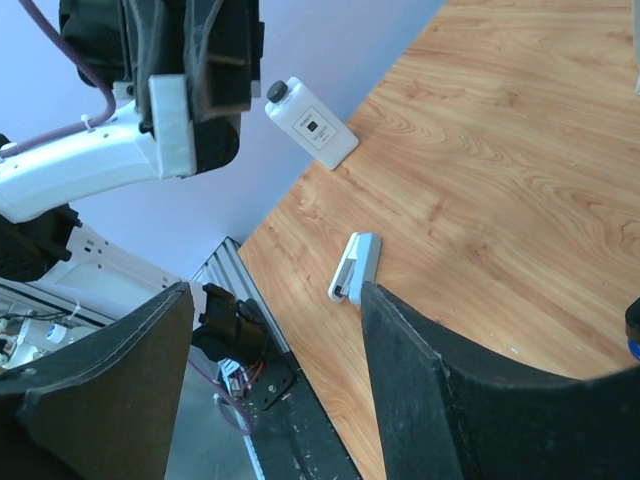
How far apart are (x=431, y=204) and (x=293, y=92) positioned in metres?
0.275

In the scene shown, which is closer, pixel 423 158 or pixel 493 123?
pixel 493 123

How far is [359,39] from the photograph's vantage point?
2.677 ft

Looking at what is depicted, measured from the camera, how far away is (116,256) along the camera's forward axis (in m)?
0.487

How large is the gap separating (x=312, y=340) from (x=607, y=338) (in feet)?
1.137

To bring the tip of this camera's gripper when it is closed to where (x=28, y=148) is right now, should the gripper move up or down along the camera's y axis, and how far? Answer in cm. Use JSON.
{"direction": "up", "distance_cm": 10.0}

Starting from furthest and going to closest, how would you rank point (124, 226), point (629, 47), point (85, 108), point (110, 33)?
point (124, 226)
point (85, 108)
point (629, 47)
point (110, 33)

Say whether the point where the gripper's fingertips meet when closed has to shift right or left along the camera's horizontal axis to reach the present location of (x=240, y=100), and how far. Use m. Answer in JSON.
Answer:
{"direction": "left", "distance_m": 0.020}

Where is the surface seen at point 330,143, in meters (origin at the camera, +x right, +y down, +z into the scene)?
(0.016, -0.166, 0.744)

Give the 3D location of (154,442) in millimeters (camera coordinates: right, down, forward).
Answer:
(-38, 47, 96)

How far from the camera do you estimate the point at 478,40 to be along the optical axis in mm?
697

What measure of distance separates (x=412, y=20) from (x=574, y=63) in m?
0.375

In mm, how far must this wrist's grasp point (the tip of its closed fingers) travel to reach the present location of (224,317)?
465

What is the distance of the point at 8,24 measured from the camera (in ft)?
1.859

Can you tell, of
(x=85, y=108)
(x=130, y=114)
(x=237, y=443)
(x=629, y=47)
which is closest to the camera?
(x=130, y=114)

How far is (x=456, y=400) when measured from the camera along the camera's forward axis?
0.066 m

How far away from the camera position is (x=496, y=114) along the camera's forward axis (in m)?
0.603

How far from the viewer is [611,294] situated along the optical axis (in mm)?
415

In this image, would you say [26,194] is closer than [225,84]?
No

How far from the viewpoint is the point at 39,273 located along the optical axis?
0.418 metres

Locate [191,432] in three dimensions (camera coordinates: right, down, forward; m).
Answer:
(-0.213, 0.318, 0.689)

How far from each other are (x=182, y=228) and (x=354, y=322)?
0.449m

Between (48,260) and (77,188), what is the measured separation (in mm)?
112

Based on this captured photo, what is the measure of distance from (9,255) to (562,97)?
64.9 cm

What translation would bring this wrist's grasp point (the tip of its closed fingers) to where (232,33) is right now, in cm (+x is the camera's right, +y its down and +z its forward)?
(-2.2, -11.9, 5.8)

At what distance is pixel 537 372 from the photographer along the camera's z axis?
0.078m

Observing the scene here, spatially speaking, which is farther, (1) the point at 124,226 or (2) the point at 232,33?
(1) the point at 124,226
